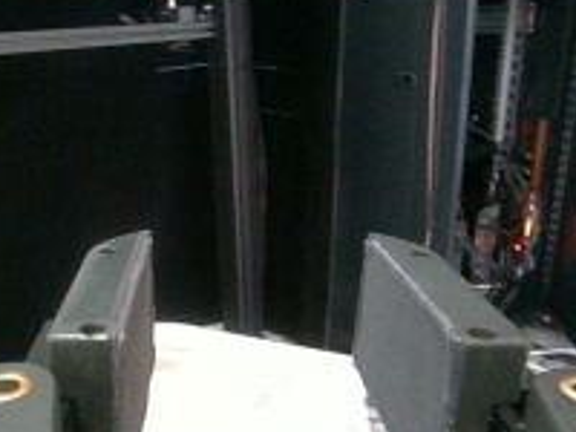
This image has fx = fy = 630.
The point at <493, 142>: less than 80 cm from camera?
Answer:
no
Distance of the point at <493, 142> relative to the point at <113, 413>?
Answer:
approx 207 cm
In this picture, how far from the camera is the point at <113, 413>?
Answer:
7 cm, roughly.
